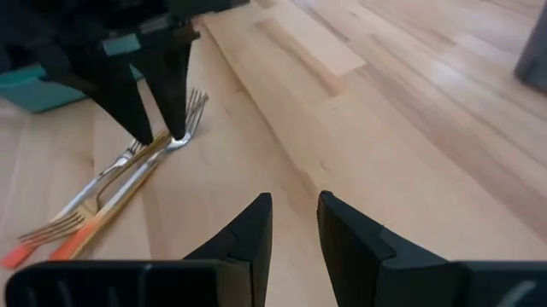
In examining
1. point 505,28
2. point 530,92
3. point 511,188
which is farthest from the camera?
point 505,28

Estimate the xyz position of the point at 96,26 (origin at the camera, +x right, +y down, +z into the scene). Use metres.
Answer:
(-0.108, -0.079, 0.169)

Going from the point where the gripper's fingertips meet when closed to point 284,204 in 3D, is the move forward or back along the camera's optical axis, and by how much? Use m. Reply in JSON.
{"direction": "forward", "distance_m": 0.117}

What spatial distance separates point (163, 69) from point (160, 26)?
0.03 m

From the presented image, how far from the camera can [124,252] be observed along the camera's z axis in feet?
0.74

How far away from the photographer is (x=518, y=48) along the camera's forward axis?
0.29 meters

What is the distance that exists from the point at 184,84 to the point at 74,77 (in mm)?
68

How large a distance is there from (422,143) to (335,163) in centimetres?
7.6

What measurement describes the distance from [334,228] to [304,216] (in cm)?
13.4

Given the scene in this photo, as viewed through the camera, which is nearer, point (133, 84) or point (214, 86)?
point (133, 84)

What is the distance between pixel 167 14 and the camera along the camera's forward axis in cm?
16.7

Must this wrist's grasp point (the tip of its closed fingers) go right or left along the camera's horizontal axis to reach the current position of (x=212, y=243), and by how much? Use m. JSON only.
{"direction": "left", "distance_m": 0.025}

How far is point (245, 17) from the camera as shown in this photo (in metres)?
0.43

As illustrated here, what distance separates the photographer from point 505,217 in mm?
190

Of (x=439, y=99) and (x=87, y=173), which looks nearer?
(x=439, y=99)

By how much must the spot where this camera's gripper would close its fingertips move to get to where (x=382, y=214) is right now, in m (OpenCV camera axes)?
(0.072, 0.026, 0.097)

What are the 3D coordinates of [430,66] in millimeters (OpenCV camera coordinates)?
(168, -95, 293)

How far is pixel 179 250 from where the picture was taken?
0.714ft

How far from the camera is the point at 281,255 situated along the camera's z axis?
7.94 inches

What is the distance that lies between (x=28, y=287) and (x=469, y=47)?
0.39 m

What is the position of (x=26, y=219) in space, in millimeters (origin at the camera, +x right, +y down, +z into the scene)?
(-235, 62, 263)

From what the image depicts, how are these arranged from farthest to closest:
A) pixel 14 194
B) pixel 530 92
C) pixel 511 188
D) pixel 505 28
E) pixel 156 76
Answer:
pixel 505 28
pixel 14 194
pixel 530 92
pixel 511 188
pixel 156 76

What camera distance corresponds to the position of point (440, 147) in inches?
9.13

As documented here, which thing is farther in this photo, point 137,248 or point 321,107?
point 321,107

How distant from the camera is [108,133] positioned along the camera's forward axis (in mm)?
318

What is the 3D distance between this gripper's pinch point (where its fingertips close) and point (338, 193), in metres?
0.12

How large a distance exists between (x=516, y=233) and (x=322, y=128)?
0.531ft
